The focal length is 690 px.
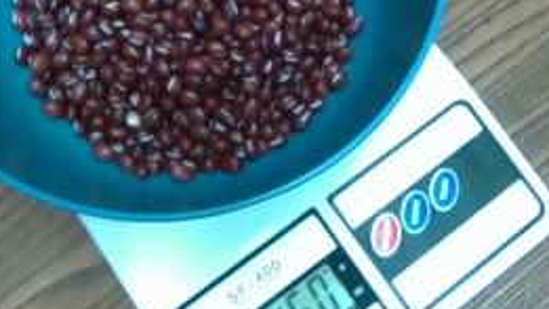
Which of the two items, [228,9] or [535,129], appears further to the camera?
[535,129]

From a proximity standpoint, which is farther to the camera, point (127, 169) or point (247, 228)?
point (247, 228)

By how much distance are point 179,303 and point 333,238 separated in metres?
0.062

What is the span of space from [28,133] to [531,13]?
217 mm

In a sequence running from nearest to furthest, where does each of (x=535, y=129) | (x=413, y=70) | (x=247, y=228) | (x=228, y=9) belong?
(x=413, y=70) → (x=228, y=9) → (x=247, y=228) → (x=535, y=129)

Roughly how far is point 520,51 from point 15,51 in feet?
0.685

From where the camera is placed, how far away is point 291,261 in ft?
0.856

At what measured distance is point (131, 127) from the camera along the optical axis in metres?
0.239

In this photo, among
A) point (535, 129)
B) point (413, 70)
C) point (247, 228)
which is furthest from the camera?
point (535, 129)

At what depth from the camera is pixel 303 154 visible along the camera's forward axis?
22.6 centimetres

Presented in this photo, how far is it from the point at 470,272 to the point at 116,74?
0.151 m

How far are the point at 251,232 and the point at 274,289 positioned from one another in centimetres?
2.2

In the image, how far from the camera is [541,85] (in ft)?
0.966

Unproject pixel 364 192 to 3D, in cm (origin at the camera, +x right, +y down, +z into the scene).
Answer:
(3.5, 1.4, 26.5)

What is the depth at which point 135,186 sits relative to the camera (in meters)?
0.230

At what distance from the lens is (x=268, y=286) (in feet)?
0.853

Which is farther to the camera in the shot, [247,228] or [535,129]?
[535,129]

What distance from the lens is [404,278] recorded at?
0.265 metres

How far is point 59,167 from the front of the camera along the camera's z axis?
0.732ft

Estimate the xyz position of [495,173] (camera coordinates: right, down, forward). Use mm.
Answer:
(86, 7, 270)

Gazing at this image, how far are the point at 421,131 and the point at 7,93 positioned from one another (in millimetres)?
154

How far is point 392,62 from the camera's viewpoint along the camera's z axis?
0.701 ft

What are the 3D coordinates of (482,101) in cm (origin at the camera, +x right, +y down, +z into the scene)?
(8.9, -2.3, 29.3)
